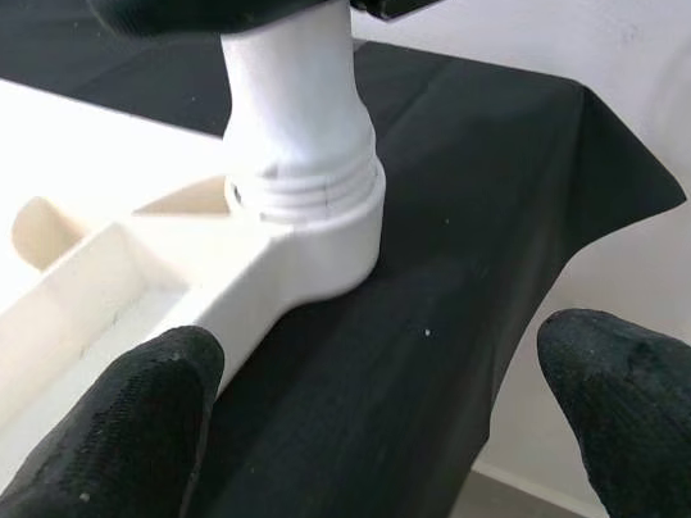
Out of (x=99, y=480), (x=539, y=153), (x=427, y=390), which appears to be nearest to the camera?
(x=99, y=480)

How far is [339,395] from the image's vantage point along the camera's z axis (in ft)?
0.704

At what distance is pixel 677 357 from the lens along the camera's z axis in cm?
7.5

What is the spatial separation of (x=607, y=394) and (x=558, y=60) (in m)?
0.429

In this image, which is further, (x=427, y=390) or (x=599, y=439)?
(x=427, y=390)

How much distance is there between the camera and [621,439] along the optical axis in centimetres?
7.5

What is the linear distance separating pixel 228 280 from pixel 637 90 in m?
0.386

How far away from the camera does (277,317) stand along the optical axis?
235 millimetres

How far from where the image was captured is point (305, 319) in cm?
23.8

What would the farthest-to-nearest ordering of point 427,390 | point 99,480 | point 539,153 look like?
1. point 539,153
2. point 427,390
3. point 99,480

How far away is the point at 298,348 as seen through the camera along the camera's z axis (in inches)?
8.98

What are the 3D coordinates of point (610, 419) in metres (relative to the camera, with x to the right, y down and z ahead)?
(0.040, 0.024, 0.077)

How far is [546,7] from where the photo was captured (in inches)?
16.74

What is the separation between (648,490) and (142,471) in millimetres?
68

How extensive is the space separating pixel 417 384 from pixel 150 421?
0.164 m

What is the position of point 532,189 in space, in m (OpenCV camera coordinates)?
(0.115, -0.043, 0.319)

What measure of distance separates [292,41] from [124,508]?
0.520 ft

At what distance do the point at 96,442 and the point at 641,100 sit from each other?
1.562ft

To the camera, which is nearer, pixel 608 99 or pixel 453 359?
pixel 453 359

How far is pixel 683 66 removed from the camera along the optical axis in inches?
15.58

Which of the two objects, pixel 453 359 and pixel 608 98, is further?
pixel 608 98

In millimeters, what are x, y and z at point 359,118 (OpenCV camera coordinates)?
(6, -57, 215)

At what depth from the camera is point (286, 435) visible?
20.2cm
